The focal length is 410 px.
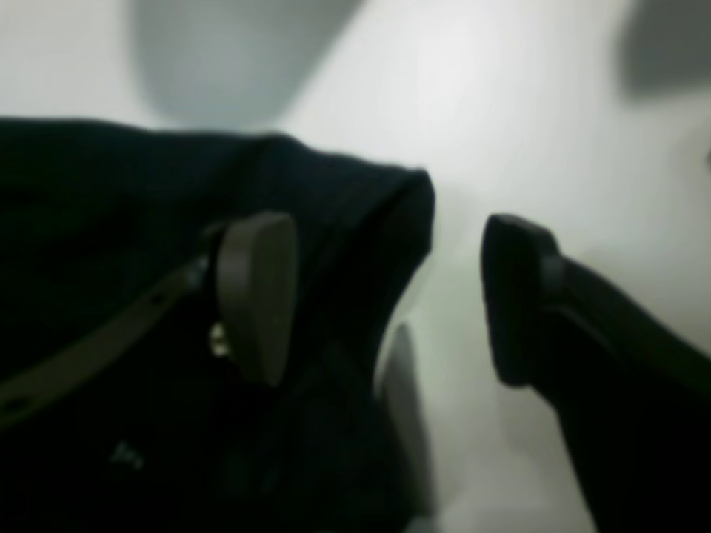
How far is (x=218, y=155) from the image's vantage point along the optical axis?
147 millimetres

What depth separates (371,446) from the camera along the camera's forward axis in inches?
5.69

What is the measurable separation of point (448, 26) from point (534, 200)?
8.6 centimetres

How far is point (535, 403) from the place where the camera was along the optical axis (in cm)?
17.3

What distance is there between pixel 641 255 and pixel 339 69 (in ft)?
0.517

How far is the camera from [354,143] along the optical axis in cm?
17.5

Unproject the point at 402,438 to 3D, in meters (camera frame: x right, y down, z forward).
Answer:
(0.021, 0.075, 0.174)

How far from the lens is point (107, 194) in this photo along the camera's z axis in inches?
5.85

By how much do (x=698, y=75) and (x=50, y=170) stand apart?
0.273 metres

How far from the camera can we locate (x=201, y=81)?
17.5cm

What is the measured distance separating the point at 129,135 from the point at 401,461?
0.167 m

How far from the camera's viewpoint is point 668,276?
0.571 feet

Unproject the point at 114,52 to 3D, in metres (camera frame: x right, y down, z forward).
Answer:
(-0.100, -0.089, 0.175)

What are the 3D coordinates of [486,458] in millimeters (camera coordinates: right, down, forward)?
(57, 84, 173)

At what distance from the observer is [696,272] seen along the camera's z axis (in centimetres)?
17.4

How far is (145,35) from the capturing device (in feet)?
0.575

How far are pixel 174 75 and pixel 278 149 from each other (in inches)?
2.69
